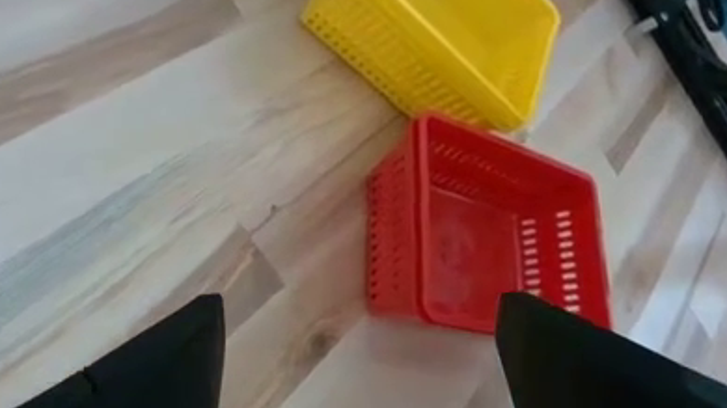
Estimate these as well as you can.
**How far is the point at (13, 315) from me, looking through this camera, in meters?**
It's 0.230 meters away.

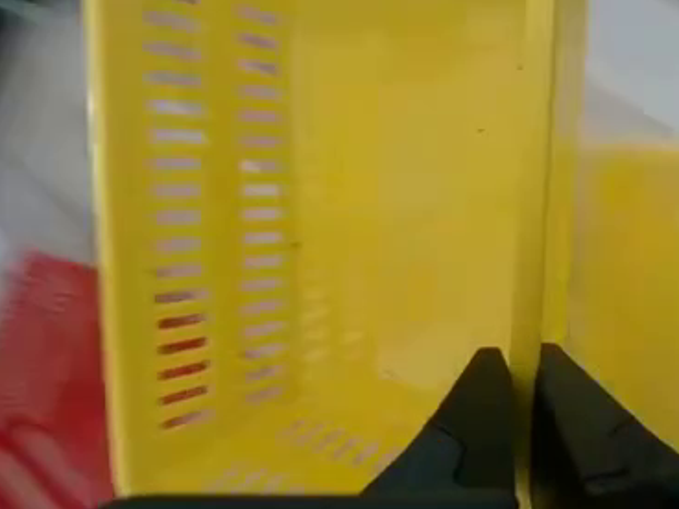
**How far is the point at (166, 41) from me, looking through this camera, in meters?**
It's 0.164 meters away.

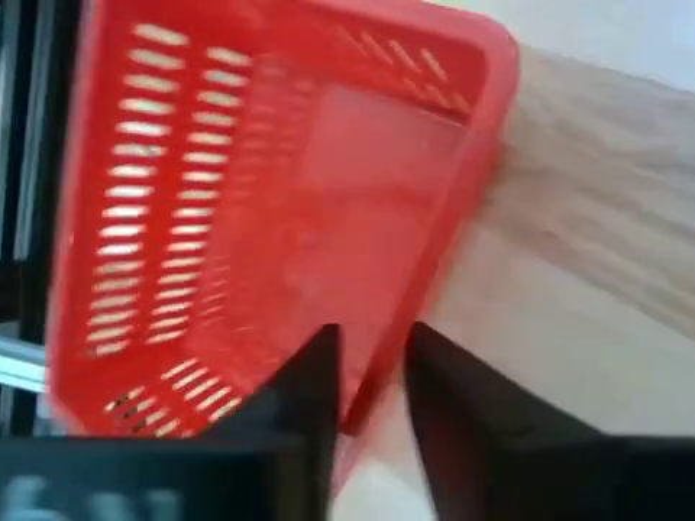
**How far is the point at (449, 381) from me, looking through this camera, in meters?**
It's 0.081 meters away.

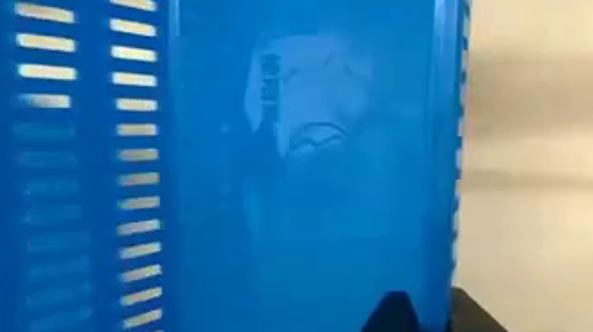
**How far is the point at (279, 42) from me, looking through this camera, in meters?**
It's 0.169 meters away.

